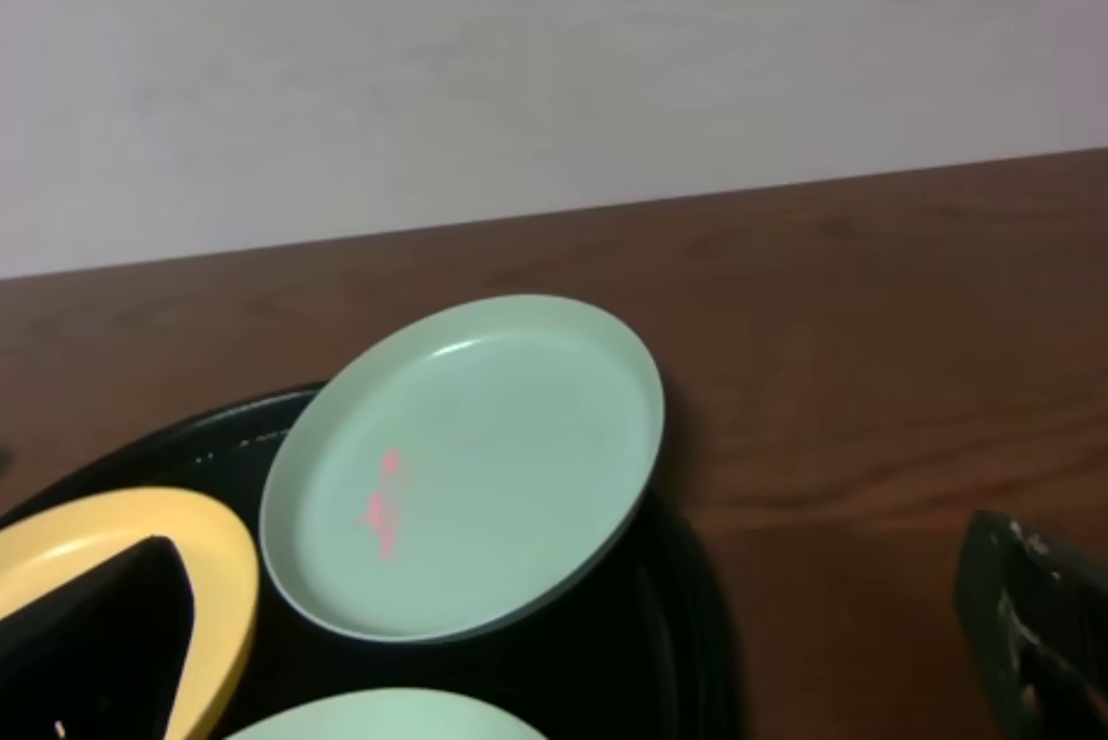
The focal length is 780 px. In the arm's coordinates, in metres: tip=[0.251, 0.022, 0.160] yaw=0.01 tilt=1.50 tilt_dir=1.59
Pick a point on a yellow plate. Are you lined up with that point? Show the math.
Yellow plate: pixel (56, 547)
Spot straight below the gripper: below the image
Error right in the image ≈ -0.262 m
Error up in the image ≈ 0.192 m
Image right, in the arm's axes = (cos(yaw), sin(yaw)) = (cos(0.01), sin(0.01)) = (1.000, 0.010)
Image up, in the arm's axes = (-sin(yaw), cos(yaw)) = (-0.010, 1.000)
Move = error right × image right + error up × image up = -0.262 × (1.000, 0.010) + 0.192 × (-0.010, 1.000) = (-0.264, 0.189) m
New position = tip + move = (0.251, 0.022) + (-0.264, 0.189) = (-0.013, 0.211) m
Distance to move = √((-0.264)² + 0.189²) = 0.325 m
Lined up (within 0.02 m)? 0.325 ≥ 0.02, so no
